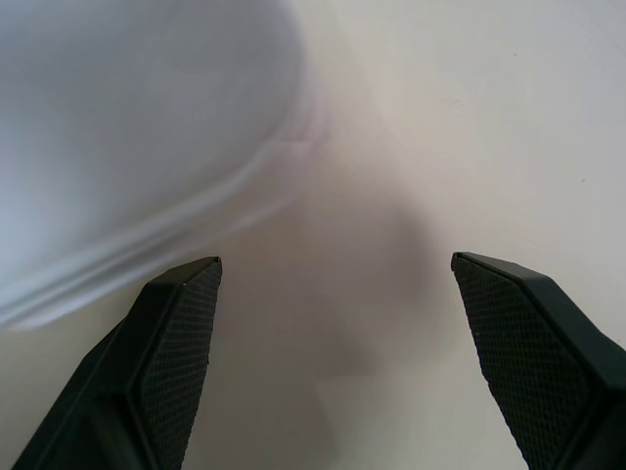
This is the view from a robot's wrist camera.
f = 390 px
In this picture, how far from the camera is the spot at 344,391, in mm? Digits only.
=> 102
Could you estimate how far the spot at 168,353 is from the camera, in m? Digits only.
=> 0.06
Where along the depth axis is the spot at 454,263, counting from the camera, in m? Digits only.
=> 0.10
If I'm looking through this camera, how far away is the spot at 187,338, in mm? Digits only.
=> 74
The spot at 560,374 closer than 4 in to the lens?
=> Yes
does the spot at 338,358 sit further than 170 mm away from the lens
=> No
